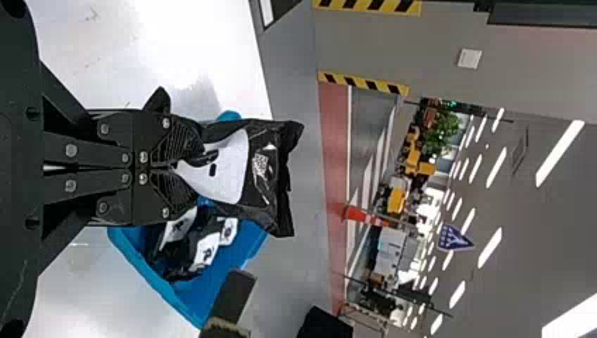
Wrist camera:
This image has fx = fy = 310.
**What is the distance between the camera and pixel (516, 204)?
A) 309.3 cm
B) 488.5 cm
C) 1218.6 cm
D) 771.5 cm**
B

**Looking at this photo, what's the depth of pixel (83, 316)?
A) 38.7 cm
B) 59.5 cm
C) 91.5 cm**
A

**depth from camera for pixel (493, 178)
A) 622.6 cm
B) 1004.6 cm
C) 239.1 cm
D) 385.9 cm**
A

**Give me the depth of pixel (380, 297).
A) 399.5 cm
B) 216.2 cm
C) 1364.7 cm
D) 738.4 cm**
D

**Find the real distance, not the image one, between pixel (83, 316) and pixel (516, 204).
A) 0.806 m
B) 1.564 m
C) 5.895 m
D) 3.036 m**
C

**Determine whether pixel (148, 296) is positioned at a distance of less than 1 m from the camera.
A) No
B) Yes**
B

